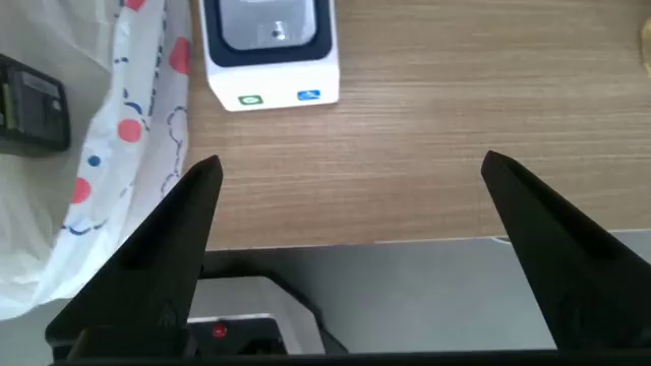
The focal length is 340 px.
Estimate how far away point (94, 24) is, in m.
0.281
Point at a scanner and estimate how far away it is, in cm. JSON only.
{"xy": [271, 46], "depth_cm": 23.0}
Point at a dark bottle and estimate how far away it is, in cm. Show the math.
Location: (30, 107)
Edges: (35, 69), (35, 156)
Apparent size = 156 - 69 = 87 px
True size ≈ 6.6 cm
Depth = focal length × true size / apparent size = 340 × 6.6 / 87 = 25.8 cm
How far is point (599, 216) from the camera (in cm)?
28.3
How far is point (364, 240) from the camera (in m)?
0.278
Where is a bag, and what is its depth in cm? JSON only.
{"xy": [121, 153], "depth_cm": 19.1}
